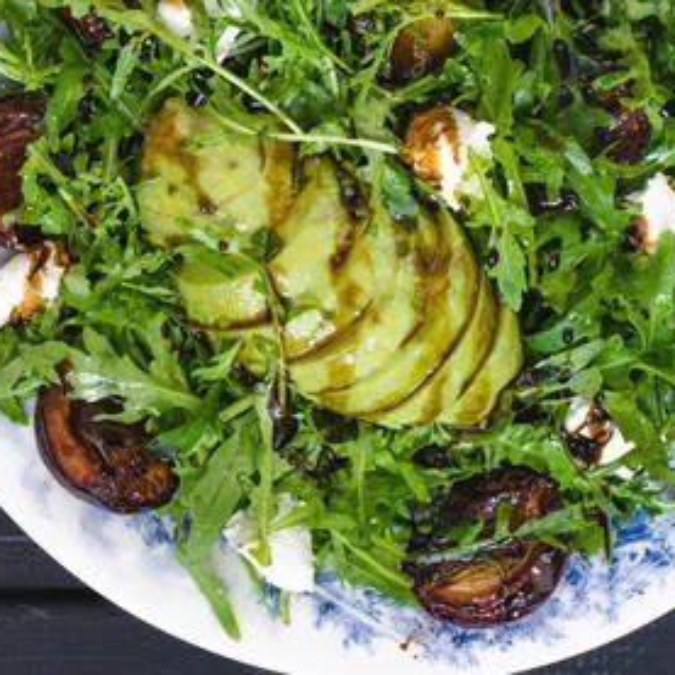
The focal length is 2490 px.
**Question:** Jaw opening for the caramelized plum piece seen at 493,566? Answer in centimeters.
**Answer:** about 3.6 centimetres

**Question:** please estimate depth for the caramelized plum piece seen at 493,566
Answer in centimeters.
**Answer:** about 65.4 centimetres

